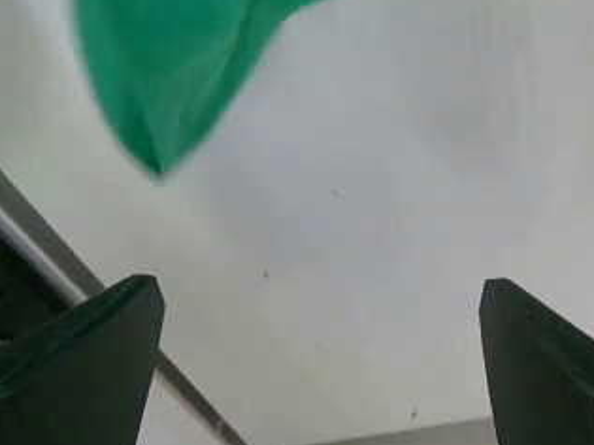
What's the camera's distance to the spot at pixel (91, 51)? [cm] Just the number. 24.8
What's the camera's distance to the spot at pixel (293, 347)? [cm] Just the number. 38.2
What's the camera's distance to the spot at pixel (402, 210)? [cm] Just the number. 30.3
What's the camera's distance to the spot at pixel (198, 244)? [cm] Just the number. 32.3
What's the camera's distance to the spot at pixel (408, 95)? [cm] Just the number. 25.8
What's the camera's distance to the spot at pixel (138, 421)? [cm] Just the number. 14.1
